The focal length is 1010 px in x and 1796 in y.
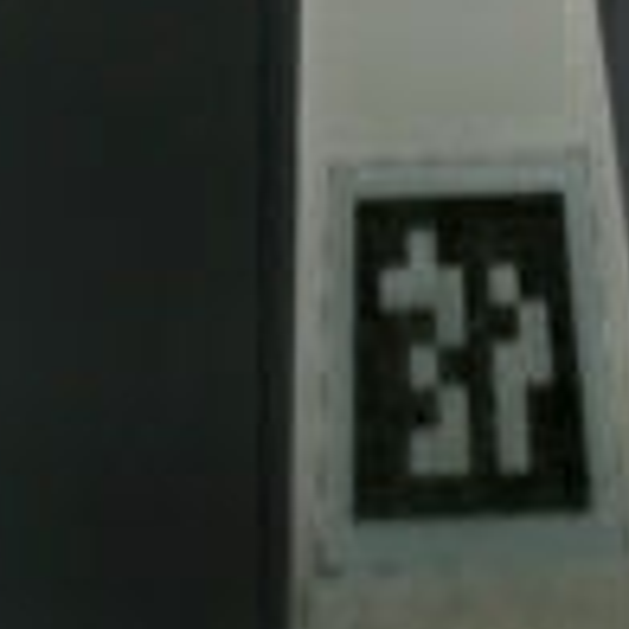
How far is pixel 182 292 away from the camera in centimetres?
29.5

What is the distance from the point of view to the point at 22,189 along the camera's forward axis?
28.2 cm

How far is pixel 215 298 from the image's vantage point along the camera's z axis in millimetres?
296

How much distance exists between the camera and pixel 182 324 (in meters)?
0.30

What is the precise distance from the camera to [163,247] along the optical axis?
0.948 ft

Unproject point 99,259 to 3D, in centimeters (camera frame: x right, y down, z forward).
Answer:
(-6.0, -0.9, 29.1)

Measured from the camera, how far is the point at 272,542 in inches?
13.30

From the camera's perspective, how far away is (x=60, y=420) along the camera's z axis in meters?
0.32

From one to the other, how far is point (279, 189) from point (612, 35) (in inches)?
3.67

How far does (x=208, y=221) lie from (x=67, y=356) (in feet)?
0.17

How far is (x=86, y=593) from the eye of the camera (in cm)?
34.8

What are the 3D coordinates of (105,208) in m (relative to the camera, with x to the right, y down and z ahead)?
(-0.057, -0.016, 0.284)

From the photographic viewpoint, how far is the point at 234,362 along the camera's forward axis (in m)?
0.31

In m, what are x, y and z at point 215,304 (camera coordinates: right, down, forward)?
(-0.029, -0.002, 0.297)
